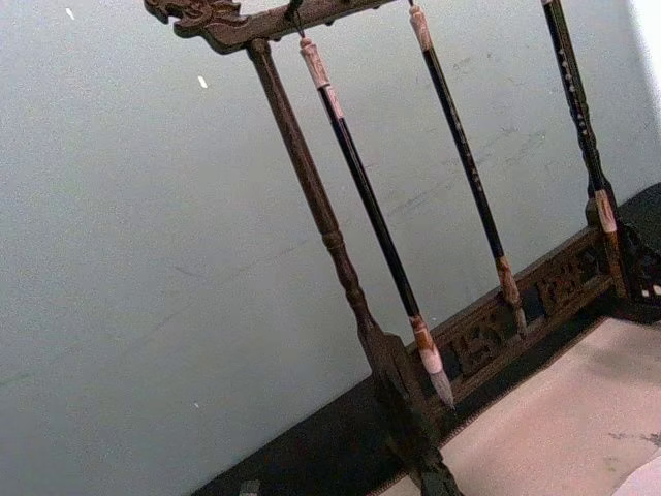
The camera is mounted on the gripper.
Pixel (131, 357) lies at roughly 37.4 centimeters from the camera.
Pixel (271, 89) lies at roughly 21.6 centimeters from the camera.
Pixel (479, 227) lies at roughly 47.7 centimeters from the camera.
